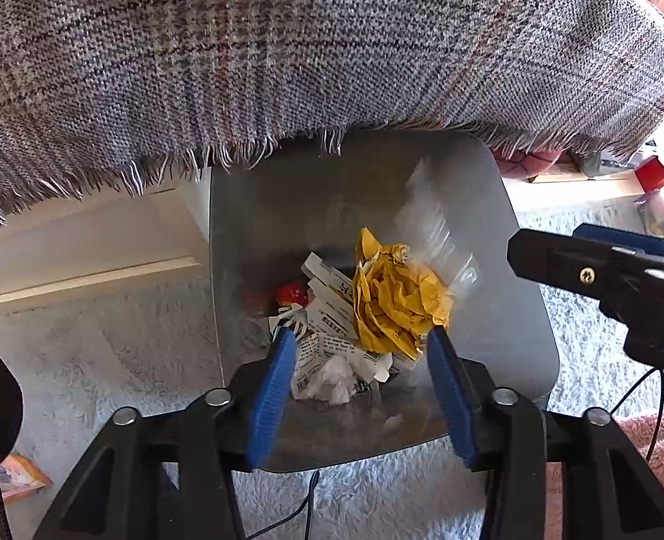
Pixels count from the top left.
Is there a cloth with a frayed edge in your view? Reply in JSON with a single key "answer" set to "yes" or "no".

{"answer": "yes"}

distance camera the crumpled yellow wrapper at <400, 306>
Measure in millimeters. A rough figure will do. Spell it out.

two hundred seventy-four millimetres

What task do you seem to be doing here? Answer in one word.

Disposal

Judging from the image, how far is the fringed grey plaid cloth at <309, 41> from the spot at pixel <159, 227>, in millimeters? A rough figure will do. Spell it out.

two hundred thirty-six millimetres

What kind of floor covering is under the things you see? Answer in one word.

Carpet

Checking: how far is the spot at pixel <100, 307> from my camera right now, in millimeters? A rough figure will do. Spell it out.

three hundred fifty-six millimetres

